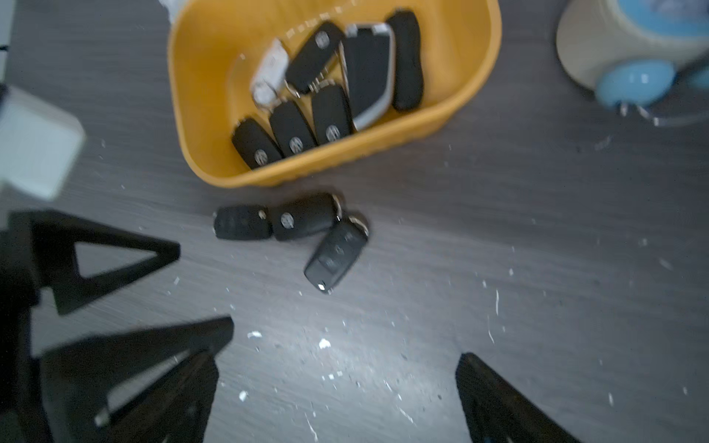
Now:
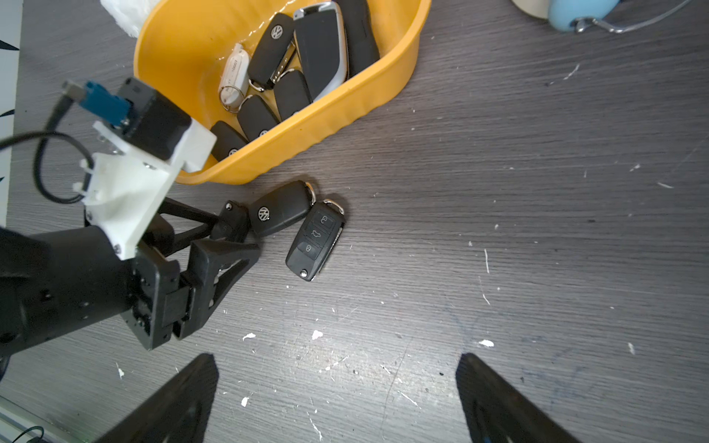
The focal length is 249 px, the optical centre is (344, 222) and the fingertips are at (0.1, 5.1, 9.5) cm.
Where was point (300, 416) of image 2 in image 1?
[297, 417]
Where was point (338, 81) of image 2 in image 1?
[382, 107]
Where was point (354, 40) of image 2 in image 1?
[402, 67]
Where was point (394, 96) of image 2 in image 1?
[434, 132]
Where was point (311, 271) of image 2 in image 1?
[328, 284]
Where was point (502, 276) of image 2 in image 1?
[509, 318]
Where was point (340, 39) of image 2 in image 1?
[390, 67]
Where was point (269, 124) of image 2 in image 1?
[302, 133]
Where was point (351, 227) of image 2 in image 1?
[372, 247]
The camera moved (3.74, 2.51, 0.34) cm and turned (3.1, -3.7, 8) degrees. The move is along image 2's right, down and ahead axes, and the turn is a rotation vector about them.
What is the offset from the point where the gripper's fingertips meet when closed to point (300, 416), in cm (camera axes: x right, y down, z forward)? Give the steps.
Same point in image 1: (297, 417)
Lens distortion: small
With the camera's turn undone = (297, 417) rotated by (-3.1, 3.7, -8) degrees = (341, 442)
Parallax in x = 341 − 300 = 41 px
Pixels from centre = 341 − 344 = -3 px
Depth = (focal length × move right − pixels from centre × move ahead) / parallax = (249 × 3.74 − (-3) × 0.34) / 41 = (931.26 − (-1.02)) / 41 = 932.28 / 41 = 22.7 cm
Right of the camera ≈ -4.1 cm
Down from the camera ≈ 16.6 cm
Offset = (right, down, depth) − fingertips = (-4.1, 16.6, 22.7) − (0.1, 5.1, 9.5) = (-4.2, 11.5, 13.2) cm
Is that point where the fingertips would close? no
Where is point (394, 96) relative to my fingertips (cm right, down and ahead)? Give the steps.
Same point in image 1: (434, 132)
Lens distortion: small
With the camera's turn undone = (434, 132) rotated by (-3.1, 3.7, -8) degrees = (438, 132)
Parallax in x = 438 − 394 = 44 px
Pixels from centre = 438 − 344 = 94 px
Depth = (focal length × move right − pixels from centre × move ahead) / parallax = (249 × 3.74 − 94 × 0.34) / 44 = (931.26 − 31.96) / 44 = 899.3 / 44 = 20.4 cm
Right of the camera ≈ 4.1 cm
Down from the camera ≈ -9.7 cm
Offset = (right, down, depth) − fingertips = (4.1, -9.7, 20.4) − (0.1, 5.1, 9.5) = (4.0, -14.8, 10.9) cm
Is that point where the fingertips would close? no
